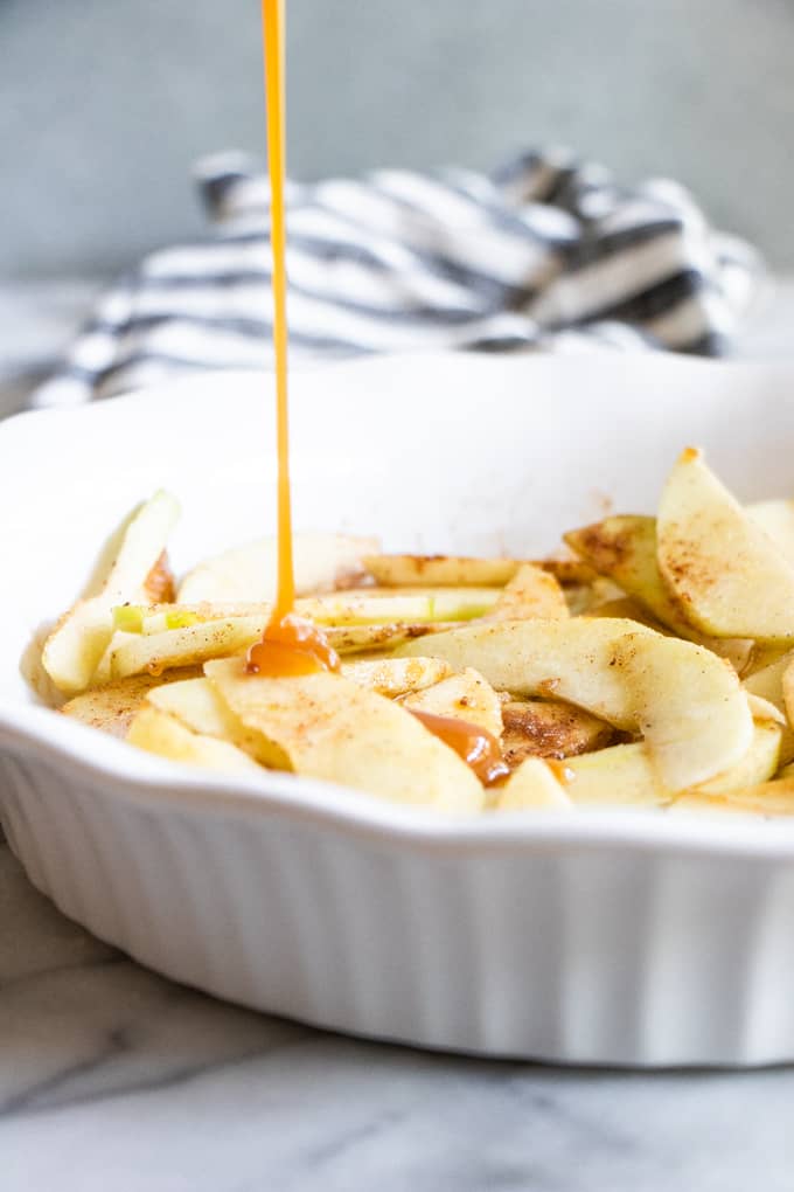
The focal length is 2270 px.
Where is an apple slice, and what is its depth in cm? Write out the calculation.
Pixel: (617, 684)
Opposite edges: (401, 646), (750, 729)
Apparent size = sqrt((750 - 401)^2 + (729 - 646)^2) = 359 px
Physical size: about 7.2 cm
Distance from the camera = focal length * physical size / apparent size = 2270 * 7.2 / 359 = 45.5 cm
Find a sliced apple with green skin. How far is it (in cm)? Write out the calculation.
Pixel: (320, 609)
Opposite edges: (113, 616), (495, 602)
Apparent size = sqrt((495 - 113)^2 + (616 - 602)^2) = 382 px
Physical size: about 8.3 cm
Distance from the camera = focal length * physical size / apparent size = 2270 * 8.3 / 382 = 49.3 cm
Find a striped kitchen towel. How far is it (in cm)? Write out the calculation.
Pixel: (420, 276)
Opposite edges: (99, 305), (742, 245)
Apparent size = sqrt((742 - 99)^2 + (305 - 245)^2) = 646 px
Physical size: about 22.3 cm
Distance from the camera = focal length * physical size / apparent size = 2270 * 22.3 / 646 = 78.4 cm
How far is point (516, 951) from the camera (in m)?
0.384
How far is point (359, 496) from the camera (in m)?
0.587
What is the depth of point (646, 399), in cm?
60.7
